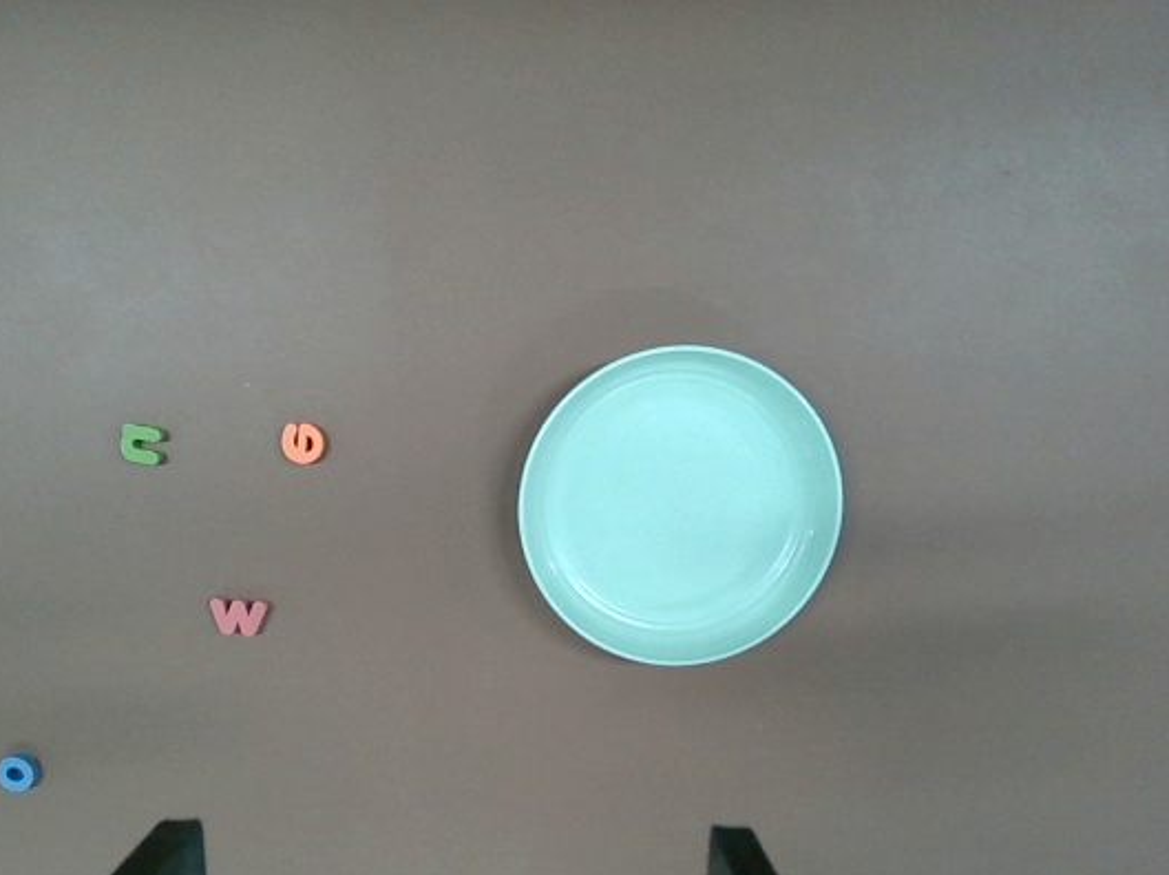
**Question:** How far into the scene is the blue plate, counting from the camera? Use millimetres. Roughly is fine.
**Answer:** 538 mm.

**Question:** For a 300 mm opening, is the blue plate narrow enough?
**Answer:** Yes.

